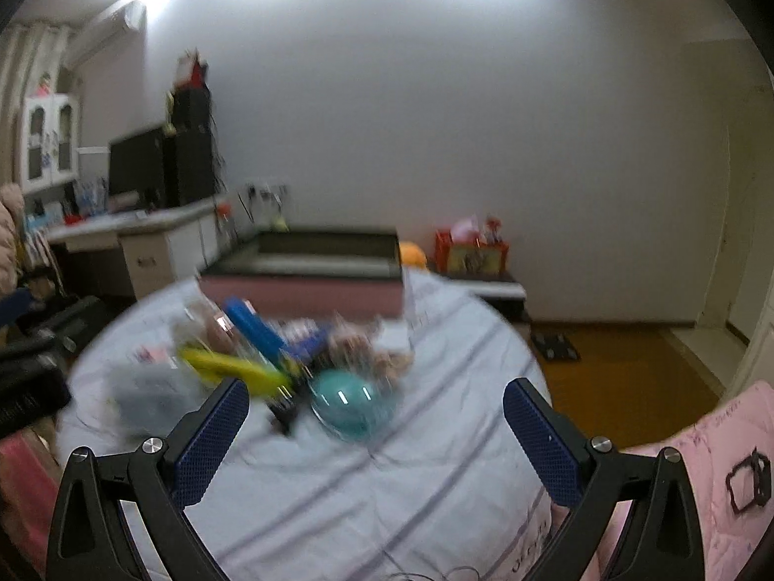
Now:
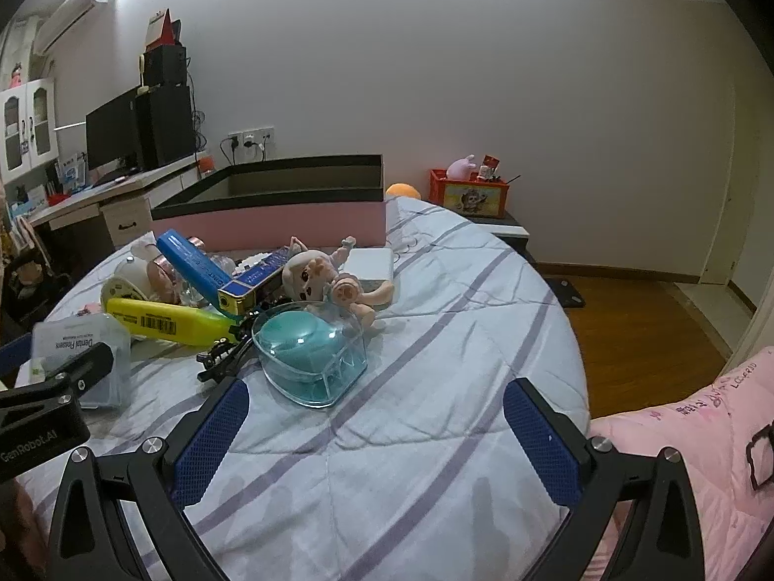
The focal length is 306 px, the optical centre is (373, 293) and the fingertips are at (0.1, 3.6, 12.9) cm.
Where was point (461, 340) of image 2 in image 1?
[460, 395]
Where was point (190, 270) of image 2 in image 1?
[253, 334]
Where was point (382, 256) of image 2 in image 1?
[402, 332]
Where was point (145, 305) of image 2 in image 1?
[214, 359]
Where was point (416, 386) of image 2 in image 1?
[428, 427]
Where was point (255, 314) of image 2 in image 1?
[311, 374]
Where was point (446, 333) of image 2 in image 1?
[450, 390]
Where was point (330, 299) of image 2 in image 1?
[367, 364]
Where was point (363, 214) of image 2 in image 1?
[385, 293]
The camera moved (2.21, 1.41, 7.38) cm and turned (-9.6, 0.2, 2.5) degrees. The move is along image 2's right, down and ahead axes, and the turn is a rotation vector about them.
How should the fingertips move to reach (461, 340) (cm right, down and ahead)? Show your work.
Same point in image 1: (460, 395)
Lens distortion: small
Corrected for the turn = (460, 395) rotated by (9.6, -0.2, -2.5) degrees = (459, 337)
Parallax in y = 337 − 340 = -3 px, too small to triangulate
Depth by eye ≈ 18.8 cm
Right of the camera ≈ 5.6 cm
Down from the camera ≈ 3.0 cm
Offset = (right, down, depth) − fingertips = (5.6, 3.0, 18.8) − (0.1, 3.6, 12.9) = (5.5, -0.6, 5.9) cm
Between the fingers? no
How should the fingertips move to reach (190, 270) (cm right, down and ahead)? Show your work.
Same point in image 1: (253, 334)
Lens distortion: too large to triangulate
Depth by eye ≈ 19.0 cm
Right of the camera ≈ -13.1 cm
Down from the camera ≈ -1.6 cm
Offset = (right, down, depth) − fingertips = (-13.1, -1.6, 19.0) − (0.1, 3.6, 12.9) = (-13.2, -5.2, 6.1) cm
Between the fingers? no
